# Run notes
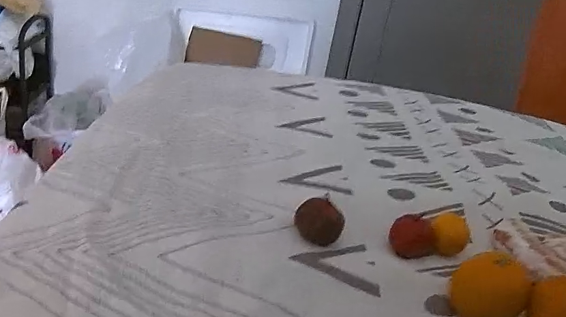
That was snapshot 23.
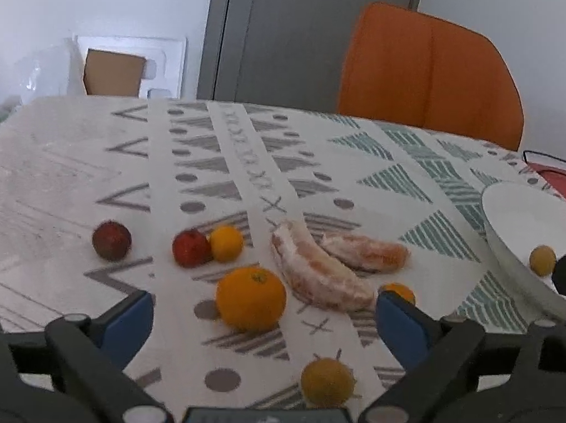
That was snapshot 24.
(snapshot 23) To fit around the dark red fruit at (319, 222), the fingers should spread 2.6 centimeters.
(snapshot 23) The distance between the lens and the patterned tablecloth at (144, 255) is 22.5 centimeters.
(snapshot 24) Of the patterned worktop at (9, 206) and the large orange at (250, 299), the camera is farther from the patterned worktop.
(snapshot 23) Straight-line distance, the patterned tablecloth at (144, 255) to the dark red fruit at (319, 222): 8.8 centimeters.
